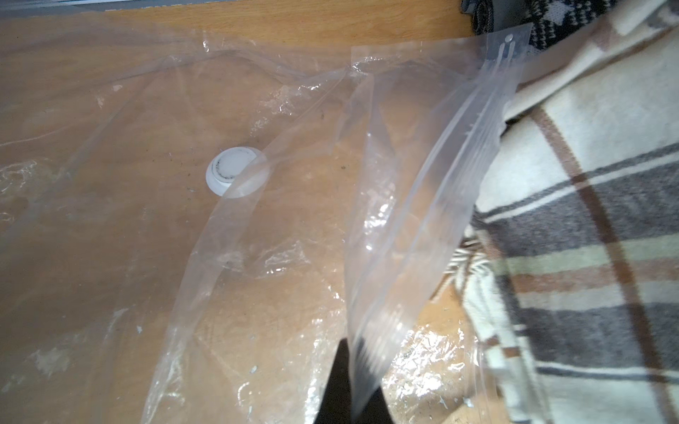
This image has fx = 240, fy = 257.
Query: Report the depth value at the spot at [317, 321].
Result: Roughly 221 mm.
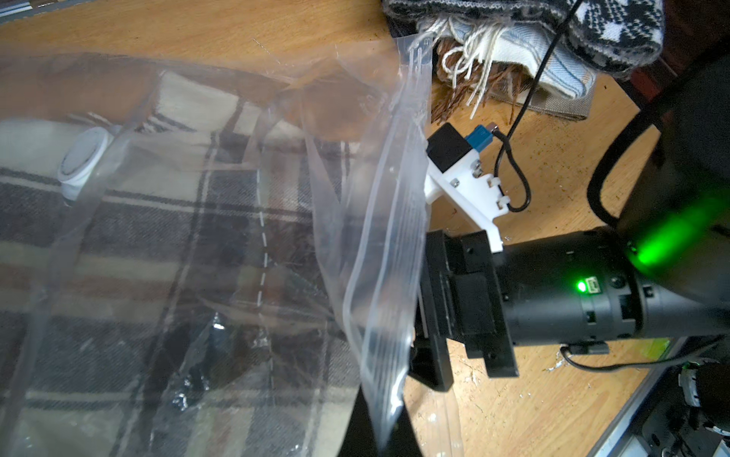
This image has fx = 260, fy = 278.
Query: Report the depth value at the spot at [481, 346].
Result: Roughly 138 mm.
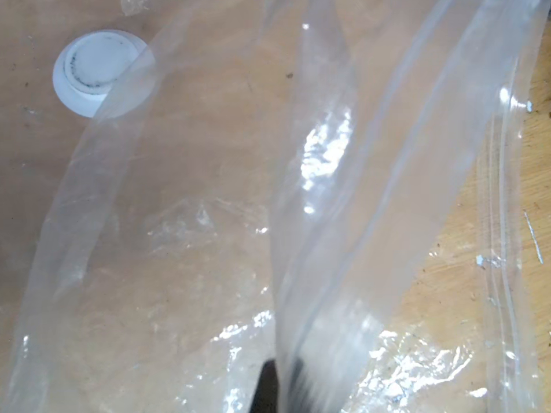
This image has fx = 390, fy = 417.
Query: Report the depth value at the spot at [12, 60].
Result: Roughly 218 mm.
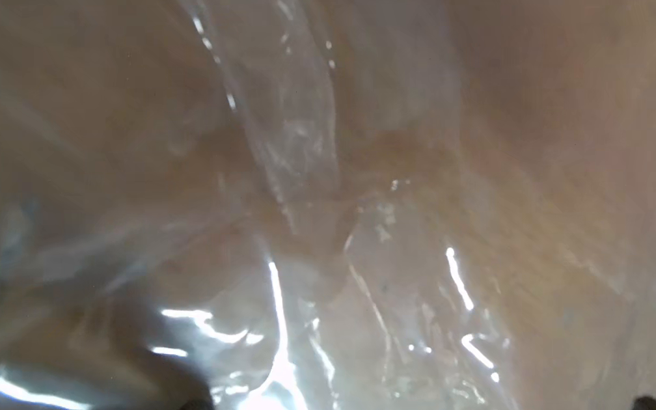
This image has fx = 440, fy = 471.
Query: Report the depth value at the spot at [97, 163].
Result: Roughly 84 mm.
